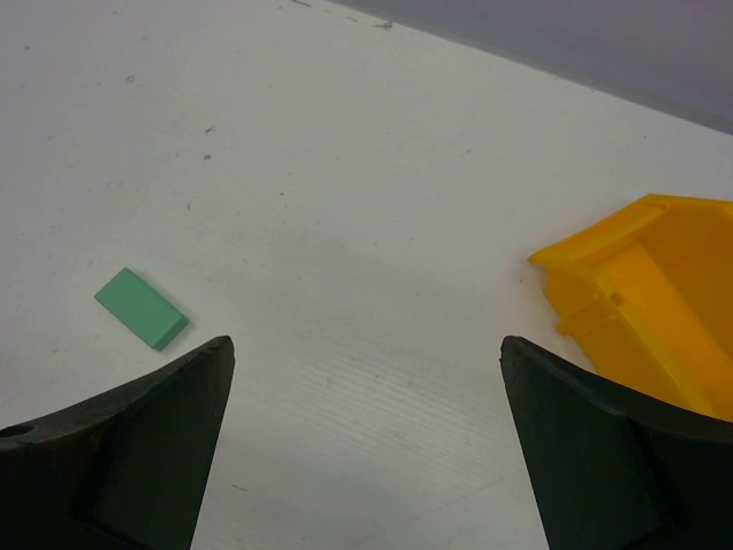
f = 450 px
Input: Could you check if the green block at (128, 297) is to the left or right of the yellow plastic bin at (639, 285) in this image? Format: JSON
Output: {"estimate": "left"}
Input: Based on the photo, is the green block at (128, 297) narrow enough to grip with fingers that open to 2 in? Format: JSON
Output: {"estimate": true}
